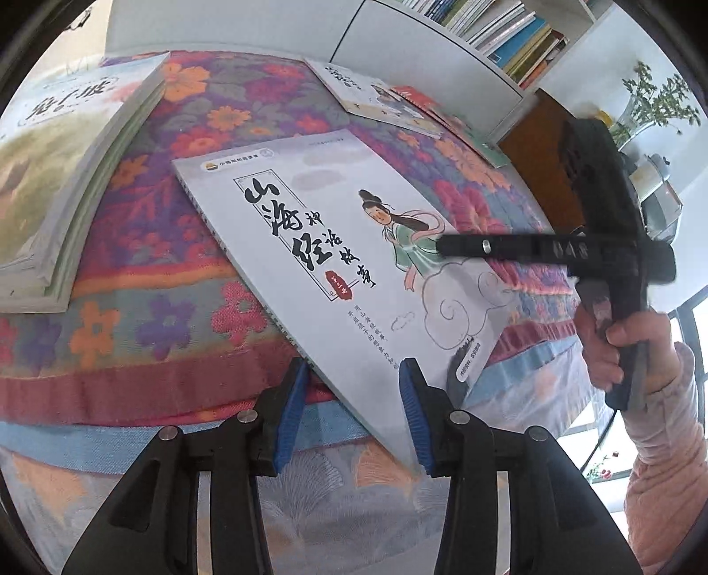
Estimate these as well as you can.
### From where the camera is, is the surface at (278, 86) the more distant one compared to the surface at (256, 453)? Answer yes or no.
yes

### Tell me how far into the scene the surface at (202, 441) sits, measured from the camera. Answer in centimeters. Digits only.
6.3

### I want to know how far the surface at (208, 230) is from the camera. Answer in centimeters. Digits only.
13.0

